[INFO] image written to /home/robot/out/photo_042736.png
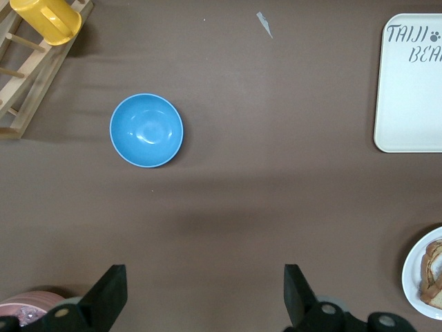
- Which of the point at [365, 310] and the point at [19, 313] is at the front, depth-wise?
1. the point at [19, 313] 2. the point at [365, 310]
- 1
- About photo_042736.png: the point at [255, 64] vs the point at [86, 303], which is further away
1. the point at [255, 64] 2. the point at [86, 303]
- 1
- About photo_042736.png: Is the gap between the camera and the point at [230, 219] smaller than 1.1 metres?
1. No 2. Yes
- 2
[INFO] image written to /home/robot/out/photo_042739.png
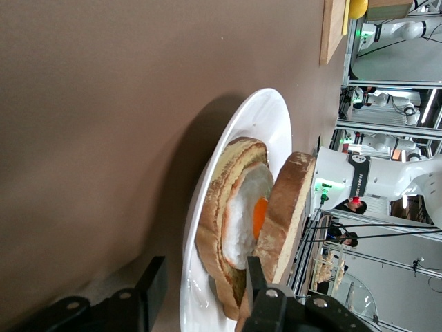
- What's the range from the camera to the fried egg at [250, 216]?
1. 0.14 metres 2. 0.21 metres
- 2
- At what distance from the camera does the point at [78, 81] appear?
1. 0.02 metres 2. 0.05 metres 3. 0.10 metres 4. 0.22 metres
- 3
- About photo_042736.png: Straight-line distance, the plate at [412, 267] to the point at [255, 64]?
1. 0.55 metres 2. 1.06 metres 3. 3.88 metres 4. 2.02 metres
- 1
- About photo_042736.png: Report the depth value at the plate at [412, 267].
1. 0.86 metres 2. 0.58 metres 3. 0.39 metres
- 2
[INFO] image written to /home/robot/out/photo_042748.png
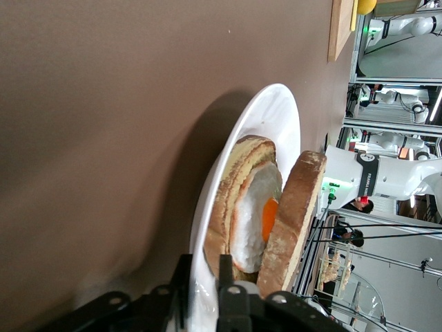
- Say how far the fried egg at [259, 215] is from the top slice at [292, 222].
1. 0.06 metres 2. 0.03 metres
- 2
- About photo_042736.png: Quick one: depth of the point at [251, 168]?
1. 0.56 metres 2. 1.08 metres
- 1
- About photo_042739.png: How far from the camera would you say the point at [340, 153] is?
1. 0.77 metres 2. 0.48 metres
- 1
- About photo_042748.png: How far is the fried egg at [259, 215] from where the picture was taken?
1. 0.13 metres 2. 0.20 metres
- 2
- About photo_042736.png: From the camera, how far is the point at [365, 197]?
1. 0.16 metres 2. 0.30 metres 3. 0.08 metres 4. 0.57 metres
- 4
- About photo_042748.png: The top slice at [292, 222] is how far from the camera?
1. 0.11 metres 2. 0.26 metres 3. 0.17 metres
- 3
